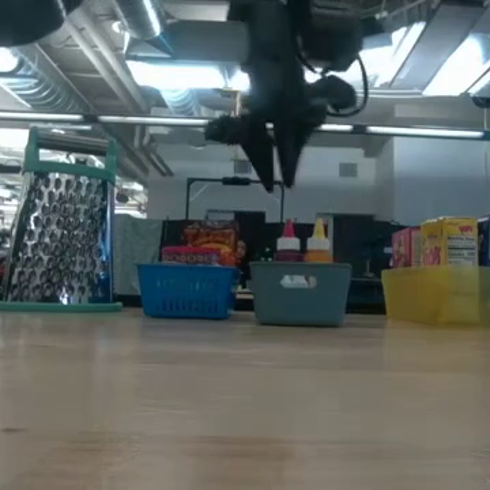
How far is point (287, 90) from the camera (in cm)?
47.7
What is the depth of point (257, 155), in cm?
49.2
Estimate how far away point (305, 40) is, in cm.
50.5
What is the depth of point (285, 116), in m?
0.453
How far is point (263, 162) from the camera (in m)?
0.497
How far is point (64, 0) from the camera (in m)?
0.487
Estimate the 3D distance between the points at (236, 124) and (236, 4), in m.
0.126
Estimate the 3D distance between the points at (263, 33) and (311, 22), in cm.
6.0
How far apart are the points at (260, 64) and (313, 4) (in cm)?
9.9
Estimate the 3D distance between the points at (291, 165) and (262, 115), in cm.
6.9
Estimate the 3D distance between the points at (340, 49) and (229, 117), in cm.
15.0
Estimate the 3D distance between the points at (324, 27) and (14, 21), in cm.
31.5
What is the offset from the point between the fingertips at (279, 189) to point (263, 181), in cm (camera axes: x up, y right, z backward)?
0.9, -1.8, -0.3
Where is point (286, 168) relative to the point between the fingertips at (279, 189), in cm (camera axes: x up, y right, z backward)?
2.1, 0.7, 2.0
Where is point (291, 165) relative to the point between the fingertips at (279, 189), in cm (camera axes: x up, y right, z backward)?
2.5, 1.3, 1.4
